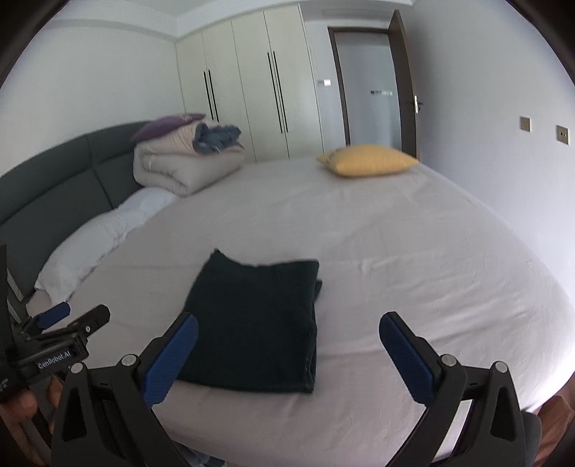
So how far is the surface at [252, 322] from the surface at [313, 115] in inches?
Approximately 96.8 inches.
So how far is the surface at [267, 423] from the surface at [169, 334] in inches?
Approximately 8.4 inches.
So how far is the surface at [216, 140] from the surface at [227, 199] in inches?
Approximately 21.8 inches.
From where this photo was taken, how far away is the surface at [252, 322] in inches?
Approximately 13.0 inches.
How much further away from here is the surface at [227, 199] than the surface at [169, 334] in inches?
Approximately 34.9 inches.
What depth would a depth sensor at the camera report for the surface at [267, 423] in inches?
Approximately 8.2 inches.
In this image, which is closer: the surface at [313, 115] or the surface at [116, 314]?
The surface at [116, 314].
